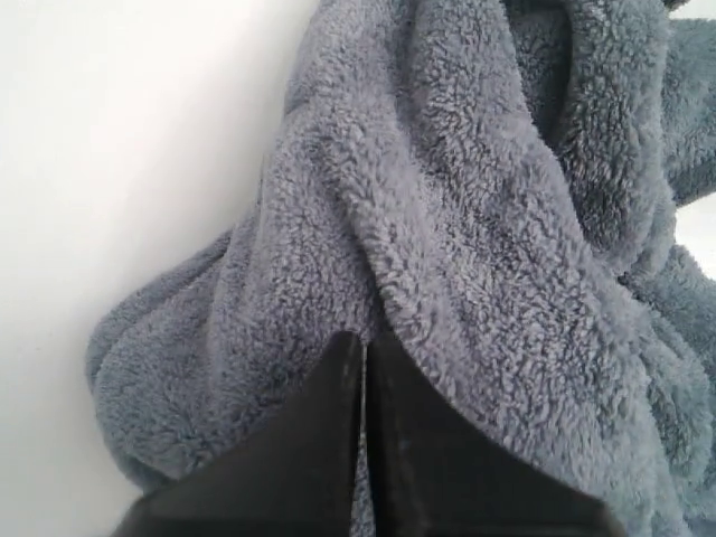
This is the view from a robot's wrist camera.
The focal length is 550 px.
gripper move toward the grey towel at (x=481, y=161): Right: 3 cm, up: 4 cm, forward: 5 cm
